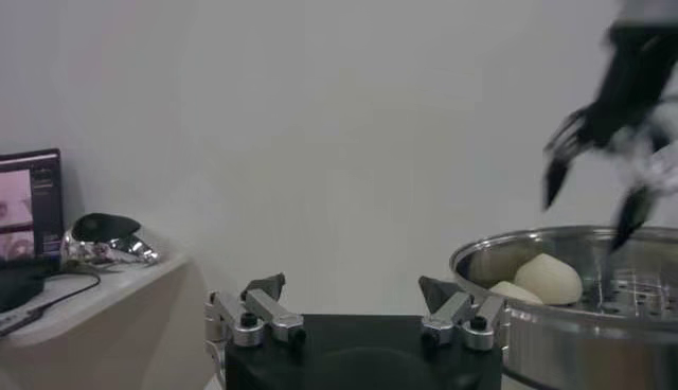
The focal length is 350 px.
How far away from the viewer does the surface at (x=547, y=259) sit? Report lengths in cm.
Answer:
~44.7 centimeters
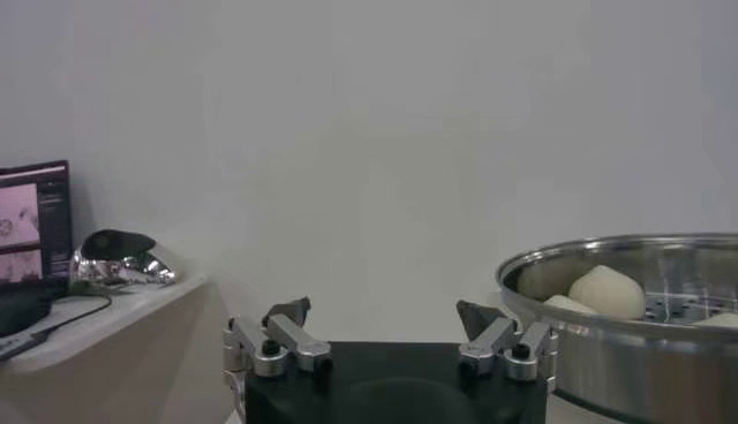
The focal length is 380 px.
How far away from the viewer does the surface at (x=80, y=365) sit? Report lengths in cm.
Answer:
~78.4 centimeters
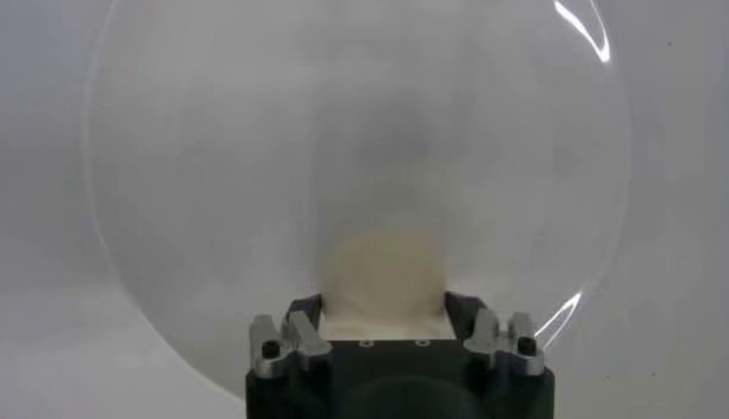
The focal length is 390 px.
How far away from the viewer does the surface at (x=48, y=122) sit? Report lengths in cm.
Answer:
~20.5 centimeters
